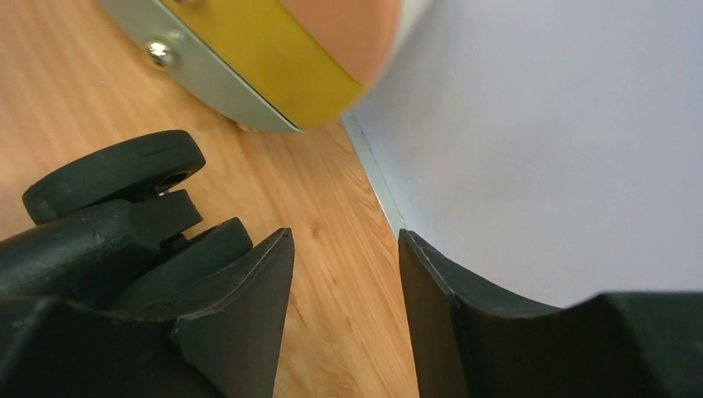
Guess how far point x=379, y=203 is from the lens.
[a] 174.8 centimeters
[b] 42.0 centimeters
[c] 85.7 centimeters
b
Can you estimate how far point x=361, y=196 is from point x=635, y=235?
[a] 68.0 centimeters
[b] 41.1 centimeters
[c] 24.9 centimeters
c
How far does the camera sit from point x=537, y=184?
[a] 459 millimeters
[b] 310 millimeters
b
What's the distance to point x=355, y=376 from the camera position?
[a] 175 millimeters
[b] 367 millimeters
b
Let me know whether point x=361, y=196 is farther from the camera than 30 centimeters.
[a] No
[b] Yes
b
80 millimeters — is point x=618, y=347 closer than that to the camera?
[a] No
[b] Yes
b
